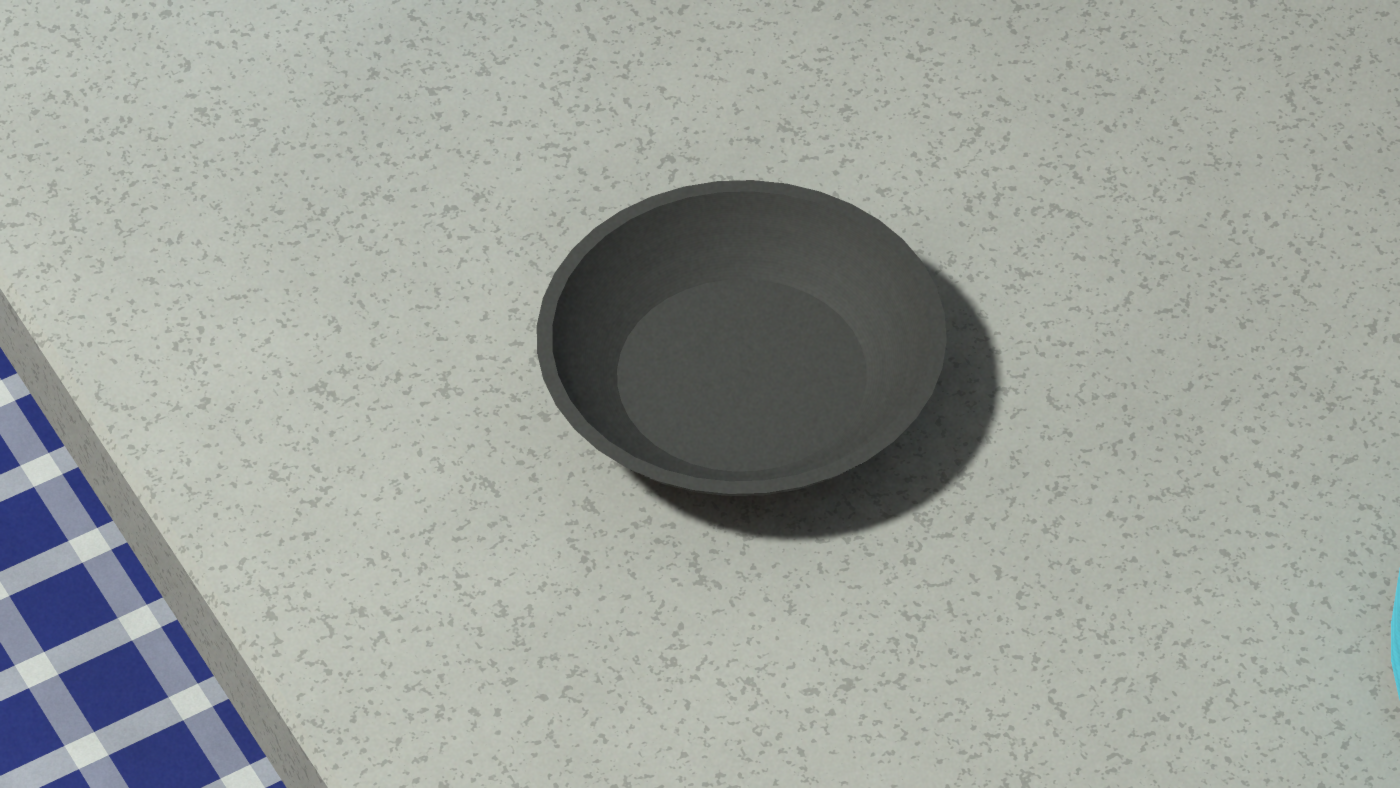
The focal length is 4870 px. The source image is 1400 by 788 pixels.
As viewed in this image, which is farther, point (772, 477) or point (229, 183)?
point (229, 183)

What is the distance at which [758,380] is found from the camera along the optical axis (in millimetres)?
943

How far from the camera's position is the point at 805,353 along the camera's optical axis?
0.95 metres

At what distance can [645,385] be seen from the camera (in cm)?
94.3

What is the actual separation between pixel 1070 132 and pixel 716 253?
82 mm

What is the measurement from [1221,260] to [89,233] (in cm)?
22.6

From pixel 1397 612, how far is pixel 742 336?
0.14m

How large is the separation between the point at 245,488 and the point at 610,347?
0.08 metres

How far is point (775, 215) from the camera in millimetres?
958

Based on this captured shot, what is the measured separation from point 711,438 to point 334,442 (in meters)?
0.07

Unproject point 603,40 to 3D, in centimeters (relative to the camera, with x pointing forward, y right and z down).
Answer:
(100.7, -2.0, -7.3)

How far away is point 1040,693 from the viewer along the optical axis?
2.951ft

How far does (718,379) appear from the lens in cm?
94.3

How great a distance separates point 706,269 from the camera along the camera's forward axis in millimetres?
959

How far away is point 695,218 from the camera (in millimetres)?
958

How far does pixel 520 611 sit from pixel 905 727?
0.251ft

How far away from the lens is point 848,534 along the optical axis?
92.4 cm

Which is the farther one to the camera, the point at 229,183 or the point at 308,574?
the point at 229,183

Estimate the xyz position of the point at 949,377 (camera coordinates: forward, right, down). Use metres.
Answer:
(0.948, 0.049, -0.003)

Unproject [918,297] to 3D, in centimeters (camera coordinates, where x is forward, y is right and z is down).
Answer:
(94.1, 4.2, -1.9)
